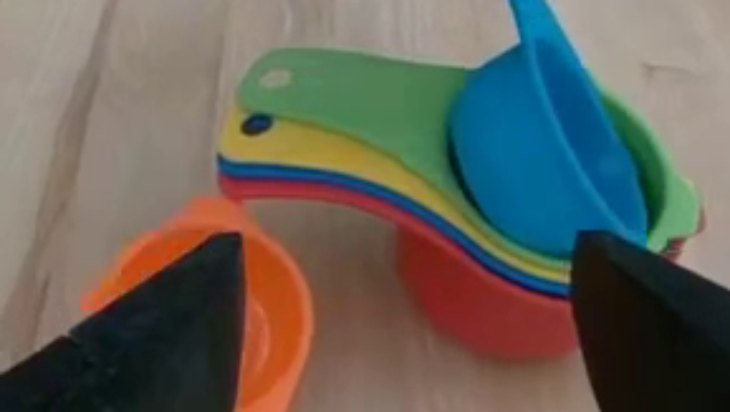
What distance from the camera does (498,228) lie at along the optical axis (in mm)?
229

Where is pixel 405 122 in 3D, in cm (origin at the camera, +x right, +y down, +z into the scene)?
(1.2, -2.5, 24.2)

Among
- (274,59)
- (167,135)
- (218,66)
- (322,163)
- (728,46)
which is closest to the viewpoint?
(322,163)

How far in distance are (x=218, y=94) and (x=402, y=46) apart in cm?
8.5

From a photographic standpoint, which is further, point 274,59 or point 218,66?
point 218,66

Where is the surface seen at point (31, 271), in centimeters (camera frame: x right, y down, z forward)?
(-10.8, 2.1, 26.1)

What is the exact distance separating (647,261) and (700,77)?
312 millimetres

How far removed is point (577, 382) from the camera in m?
0.277

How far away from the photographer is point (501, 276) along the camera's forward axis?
0.231 m

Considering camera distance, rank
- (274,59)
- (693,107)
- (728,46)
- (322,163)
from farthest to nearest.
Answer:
1. (728,46)
2. (693,107)
3. (274,59)
4. (322,163)

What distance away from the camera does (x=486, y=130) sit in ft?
0.759

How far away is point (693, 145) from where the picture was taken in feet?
1.149

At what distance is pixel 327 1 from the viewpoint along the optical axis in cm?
35.8

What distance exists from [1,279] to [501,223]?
0.157m

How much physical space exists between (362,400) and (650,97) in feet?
0.641

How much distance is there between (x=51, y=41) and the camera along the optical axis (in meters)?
0.315

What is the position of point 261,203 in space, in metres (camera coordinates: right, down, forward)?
(-0.038, -0.001, 0.294)

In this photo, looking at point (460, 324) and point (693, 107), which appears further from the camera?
point (693, 107)

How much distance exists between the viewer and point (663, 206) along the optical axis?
24.2 cm

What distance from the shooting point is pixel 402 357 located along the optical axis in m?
0.270

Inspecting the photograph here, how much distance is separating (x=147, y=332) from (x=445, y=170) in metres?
0.167

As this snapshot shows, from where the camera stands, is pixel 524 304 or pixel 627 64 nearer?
pixel 524 304

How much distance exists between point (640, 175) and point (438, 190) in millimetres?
65
